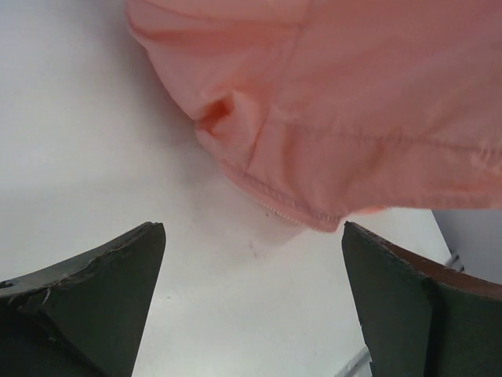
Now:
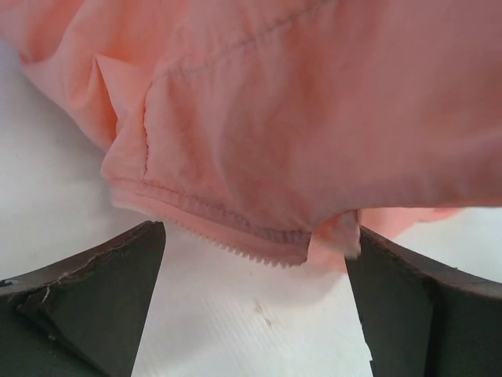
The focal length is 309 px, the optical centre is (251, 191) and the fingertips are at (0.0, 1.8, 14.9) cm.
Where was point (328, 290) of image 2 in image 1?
[292, 237]
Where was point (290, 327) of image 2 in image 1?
[267, 260]
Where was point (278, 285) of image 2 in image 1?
[263, 233]
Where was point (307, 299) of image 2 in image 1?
[278, 244]
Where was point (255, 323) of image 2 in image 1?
[248, 253]
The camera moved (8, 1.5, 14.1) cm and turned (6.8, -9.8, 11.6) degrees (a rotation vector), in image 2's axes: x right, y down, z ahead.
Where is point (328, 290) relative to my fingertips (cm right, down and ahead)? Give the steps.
Match in image 1: (292, 237)
Lens distortion: small
With the camera's turn undone = (292, 237) rotated by (-6.8, 9.8, -11.6) degrees = (362, 262)
Parallax in x = 362 − 328 = 34 px
Pixels from centre = 362 − 251 = 111 px
Depth = (focal length × move right − pixels from centre × move ahead) ÷ parallax = (309 × 8 − 111 × 14.1) ÷ 34 = (2472 − 1565.1) ÷ 34 = 906.9 ÷ 34 = 26.7 cm
Right of the camera = (x − centre x) × depth ÷ focal length = (328 − 251) × 26.7 ÷ 309 = 6.7 cm
Down from the camera = (y − centre y) × depth ÷ focal length = (290 − 191) × 26.7 ÷ 309 = 8.6 cm
From the fingertips = (right, down, depth) − fingertips = (6.7, 8.6, 26.7) − (0.0, 1.8, 14.9) = (6.7, 6.8, 11.8) cm
Is that point where the fingertips would close? no
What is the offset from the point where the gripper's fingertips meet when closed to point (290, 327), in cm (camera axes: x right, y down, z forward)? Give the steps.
Match in image 1: (267, 260)
Lens distortion: small
With the camera's turn undone = (267, 260) rotated by (-6.8, 9.8, -11.6) degrees = (341, 292)
Parallax in x = 341 − 290 = 51 px
Pixels from centre = 341 − 251 = 90 px
Depth = (focal length × move right − pixels from centre × move ahead) ÷ parallax = (309 × 8 − 90 × 14.1) ÷ 51 = (2472 − 1269) ÷ 51 = 1203 ÷ 51 = 23.6 cm
Right of the camera = (x − centre x) × depth ÷ focal length = (290 − 251) × 23.6 ÷ 309 = 3.0 cm
Down from the camera = (y − centre y) × depth ÷ focal length = (327 − 191) × 23.6 ÷ 309 = 10.4 cm
From the fingertips = (right, down, depth) − fingertips = (3.0, 10.4, 23.6) − (0.0, 1.8, 14.9) = (3.0, 8.6, 8.7) cm
Is that point where the fingertips would close? no
